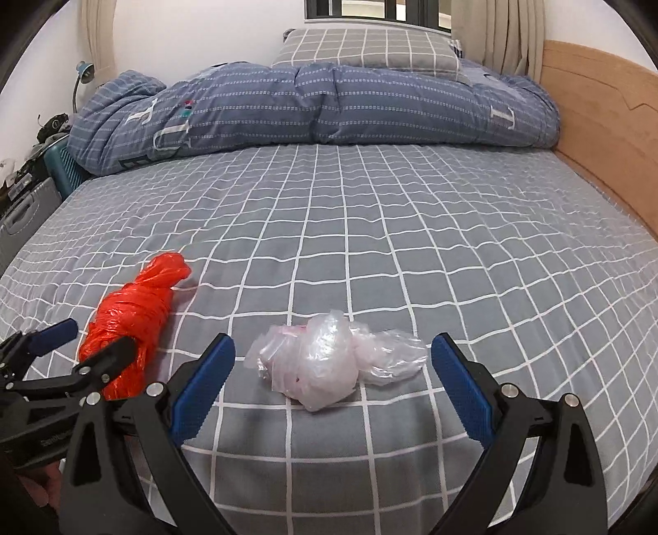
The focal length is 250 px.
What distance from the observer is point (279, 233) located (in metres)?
0.291

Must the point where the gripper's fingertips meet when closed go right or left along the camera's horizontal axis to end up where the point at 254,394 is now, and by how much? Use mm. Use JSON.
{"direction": "left", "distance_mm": 56}

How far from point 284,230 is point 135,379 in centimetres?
22.7

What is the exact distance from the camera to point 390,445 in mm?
126

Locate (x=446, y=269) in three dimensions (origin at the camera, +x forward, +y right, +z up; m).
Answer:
(0.240, 0.112, -0.001)

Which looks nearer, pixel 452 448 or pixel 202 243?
pixel 452 448

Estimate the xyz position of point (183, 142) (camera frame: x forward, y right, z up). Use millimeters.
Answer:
(552, -426, 351)

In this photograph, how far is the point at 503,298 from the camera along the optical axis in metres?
0.208

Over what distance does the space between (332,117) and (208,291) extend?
51.6 centimetres

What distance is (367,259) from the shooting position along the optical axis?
25.3cm

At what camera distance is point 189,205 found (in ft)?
1.215

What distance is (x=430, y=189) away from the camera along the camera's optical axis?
391mm

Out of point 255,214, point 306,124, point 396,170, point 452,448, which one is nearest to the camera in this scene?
point 452,448

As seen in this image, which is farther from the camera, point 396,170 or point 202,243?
point 396,170

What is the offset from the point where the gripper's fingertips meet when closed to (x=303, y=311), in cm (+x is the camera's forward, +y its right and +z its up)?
(7.4, -2.7, 0.1)

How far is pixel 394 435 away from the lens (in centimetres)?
13.1

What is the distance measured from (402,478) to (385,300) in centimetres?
14.2

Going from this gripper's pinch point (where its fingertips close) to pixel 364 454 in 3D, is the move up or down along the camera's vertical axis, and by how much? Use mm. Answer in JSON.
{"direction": "down", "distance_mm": 76}

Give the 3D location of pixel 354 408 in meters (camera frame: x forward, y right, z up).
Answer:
(0.145, 0.012, -0.090)

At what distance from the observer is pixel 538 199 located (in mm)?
395

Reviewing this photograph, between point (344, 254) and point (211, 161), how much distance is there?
49.9 cm

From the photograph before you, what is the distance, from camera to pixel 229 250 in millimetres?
268

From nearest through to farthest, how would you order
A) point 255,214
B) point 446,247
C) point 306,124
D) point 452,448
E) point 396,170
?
point 452,448 < point 446,247 < point 255,214 < point 396,170 < point 306,124

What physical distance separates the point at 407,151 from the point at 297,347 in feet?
1.887

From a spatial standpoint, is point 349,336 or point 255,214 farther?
point 255,214

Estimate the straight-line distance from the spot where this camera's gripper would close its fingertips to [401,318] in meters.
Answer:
0.085

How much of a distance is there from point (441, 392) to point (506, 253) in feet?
0.652
